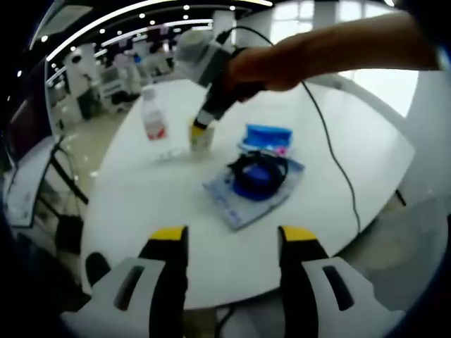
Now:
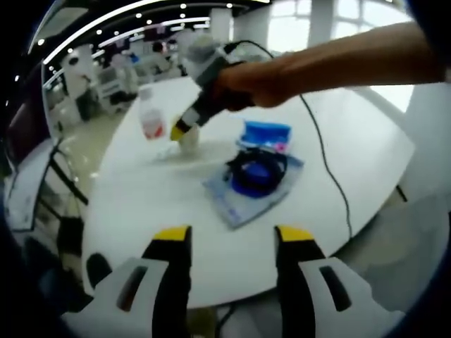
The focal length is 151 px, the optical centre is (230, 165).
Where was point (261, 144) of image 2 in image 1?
[262, 147]
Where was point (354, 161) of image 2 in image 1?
[353, 166]
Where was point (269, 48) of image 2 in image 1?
hidden
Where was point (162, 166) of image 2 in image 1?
[163, 167]
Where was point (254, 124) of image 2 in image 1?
[255, 128]
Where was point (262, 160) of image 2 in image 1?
[263, 163]
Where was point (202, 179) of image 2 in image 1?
[203, 182]
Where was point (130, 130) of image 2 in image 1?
[131, 130]
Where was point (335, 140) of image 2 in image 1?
[335, 144]
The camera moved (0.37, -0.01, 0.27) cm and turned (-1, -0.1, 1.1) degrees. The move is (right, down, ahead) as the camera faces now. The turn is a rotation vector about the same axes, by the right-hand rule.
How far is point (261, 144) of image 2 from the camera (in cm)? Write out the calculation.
Same point in image 1: (262, 147)
Lens distortion: small
Without the rotation = (262, 147) rotated by (1, 0.1, -1.1) degrees = (262, 144)
Disparity in x = 262 - 261 = 1 px, too small to triangulate
Estimated depth ≈ 35.5 cm
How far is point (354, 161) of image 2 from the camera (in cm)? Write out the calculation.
Same point in image 1: (353, 166)
Lens distortion: too large to triangulate
Estimated depth ≈ 35.0 cm
